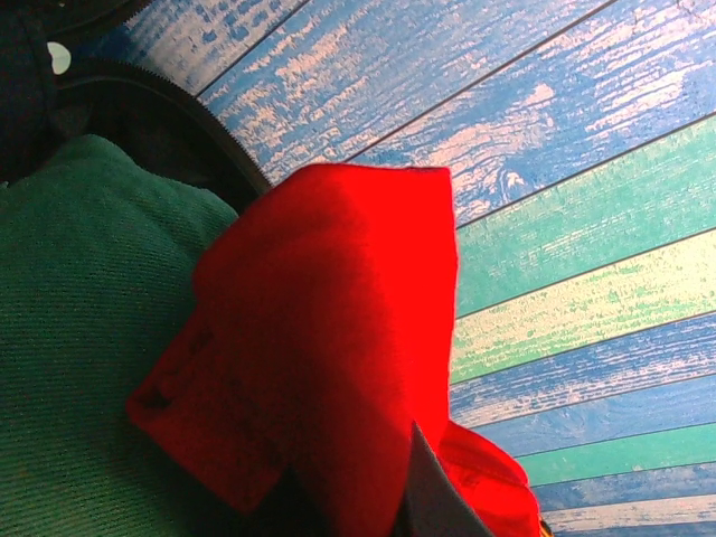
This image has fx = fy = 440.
the spot at pixel 60,384 distance from lens	10.7 centimetres
distant one of the spot at pixel 294,62, the spot at pixel 53,76	The spot at pixel 294,62
more remote of the spot at pixel 91,189 and the spot at pixel 269,377	The spot at pixel 91,189
closest to lens, the spot at pixel 601,414 or the spot at pixel 465,198	The spot at pixel 465,198
est. distance the spot at pixel 601,414 to the spot at pixel 91,189	54.5 centimetres
spatial distance the spot at pixel 294,62 to the spot at pixel 60,384	23.2 centimetres
